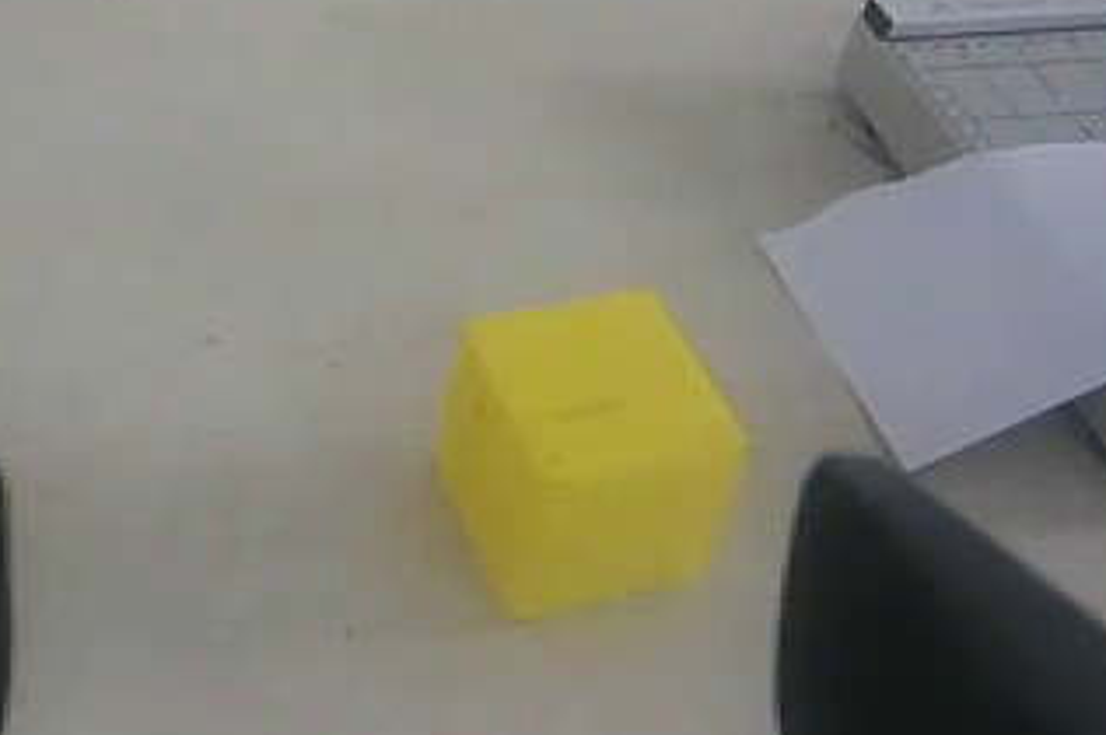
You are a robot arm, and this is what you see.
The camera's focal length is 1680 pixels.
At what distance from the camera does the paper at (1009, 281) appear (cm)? 56.1 cm
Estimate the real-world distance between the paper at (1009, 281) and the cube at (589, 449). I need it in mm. 196 mm
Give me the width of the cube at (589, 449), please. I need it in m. 0.088 m
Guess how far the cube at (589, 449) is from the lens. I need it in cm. 44.3 cm
